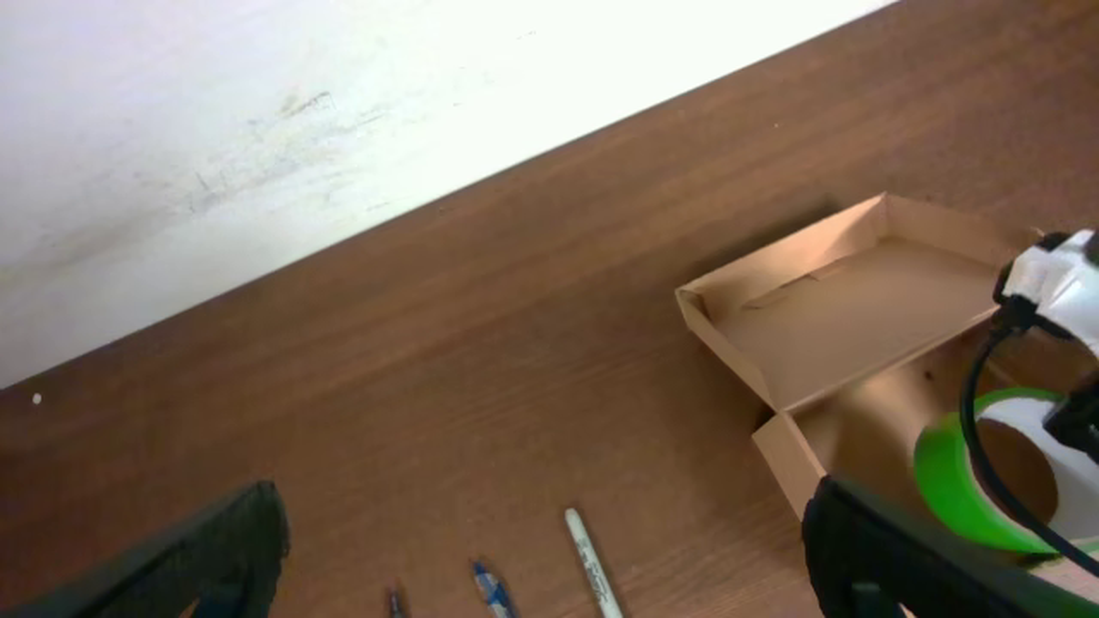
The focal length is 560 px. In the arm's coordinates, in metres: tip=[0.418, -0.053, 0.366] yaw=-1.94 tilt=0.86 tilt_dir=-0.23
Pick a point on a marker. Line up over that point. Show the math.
Marker: at (596, 577)
Going straight down, the gripper lands at: (626, 533)
Gap right in the image ≈ -0.024 m
Gap up in the image ≈ -0.032 m
Image right, in the arm's axes = (cos(yaw), sin(yaw)) = (cos(-1.94), sin(-1.94)) = (-0.361, -0.933)
Image up, in the arm's axes = (-sin(yaw), cos(yaw)) = (0.933, -0.361)
Move = gap right * image right + gap up * image up = -0.024 * (-0.361, -0.933) + (-0.032) * (0.933, -0.361) = (-0.021, 0.034) m
Target = tip + move = (0.418, -0.053) + (-0.021, 0.034) = (0.397, -0.019) m
Distance to move = sqrt((-0.021)^2 + 0.034^2) = 0.040 m
Lined up before the move (within 0.02 m)? 0.040 >= 0.02, so no
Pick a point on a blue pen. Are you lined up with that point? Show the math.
Blue pen: at (486, 581)
Going straight down, the gripper lands at: (626, 533)
Gap right in the image ≈ -0.111 m
Gap up in the image ≈ -0.035 m
Image right, in the arm's axes = (cos(yaw), sin(yaw)) = (cos(-1.94), sin(-1.94)) = (-0.361, -0.933)
Image up, in the arm's axes = (-sin(yaw), cos(yaw)) = (0.933, -0.361)
Move = gap right * image right + gap up * image up = -0.111 * (-0.361, -0.933) + (-0.035) * (0.933, -0.361) = (0.007, 0.116) m
Target = tip + move = (0.418, -0.053) + (0.007, 0.116) = (0.425, 0.063) m
Distance to move = sqrt(0.007^2 + 0.116^2) = 0.116 m
Lined up (within 0.02 m)? 0.116 >= 0.02, so no
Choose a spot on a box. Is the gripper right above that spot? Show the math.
Box: at (837, 316)
Going straight down, the gripper lands at: (626, 533)
Gap right in the image ≈ 0.164 m
Gap up in the image ≈ 0.148 m
Image right, in the arm's axes = (cos(yaw), sin(yaw)) = (cos(-1.94), sin(-1.94)) = (-0.361, -0.933)
Image up, in the arm's axes = (-sin(yaw), cos(yaw)) = (0.933, -0.361)
Move = gap right * image right + gap up * image up = 0.164 * (-0.361, -0.933) + 0.148 * (0.933, -0.361) = (0.079, -0.206) m
Target = tip + move = (0.418, -0.053) + (0.079, -0.206) = (0.497, -0.259) m
Distance to move = sqrt(0.079^2 + (-0.206)^2) = 0.221 m
Lined up (within 0.02 m)? 0.221 >= 0.02, so no
